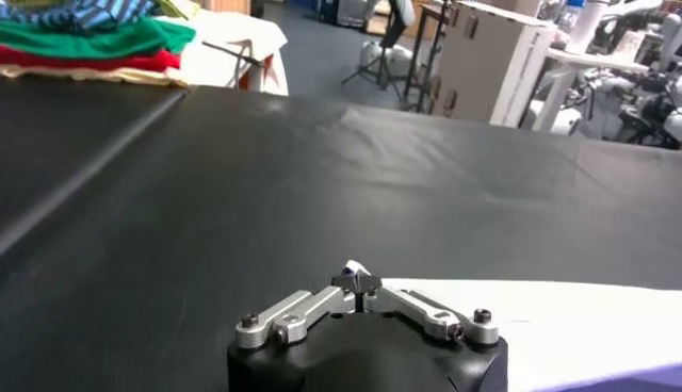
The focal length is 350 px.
Which object has the greater depth, the spot at pixel (47,229) or the spot at pixel (119,93)?
[a] the spot at pixel (47,229)
[b] the spot at pixel (119,93)
[b]
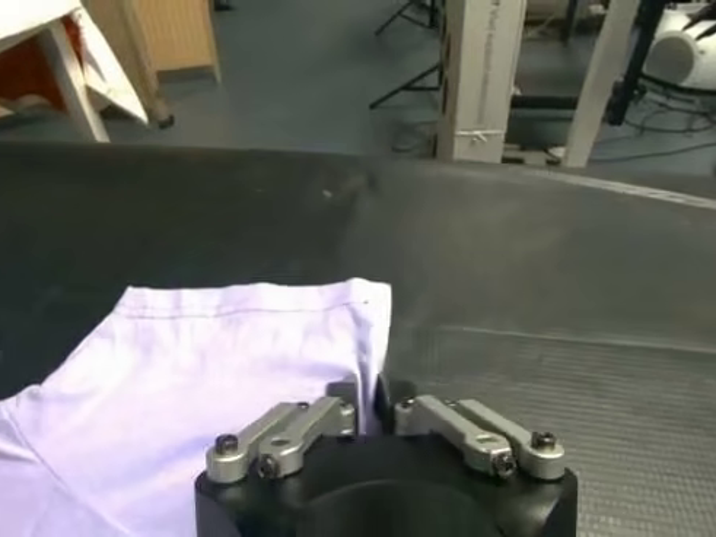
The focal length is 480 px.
Which object has the greater depth, the spot at pixel (131,286) or the spot at pixel (464,390)?
[a] the spot at pixel (464,390)
[b] the spot at pixel (131,286)
[b]
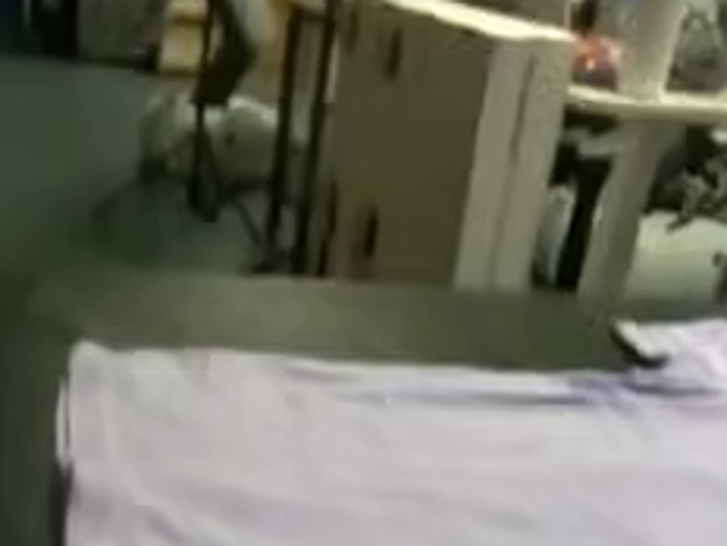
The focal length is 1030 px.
Which object has the greater depth, the spot at pixel (578,428) or the spot at pixel (418,236)?
[a] the spot at pixel (578,428)
[b] the spot at pixel (418,236)
[b]
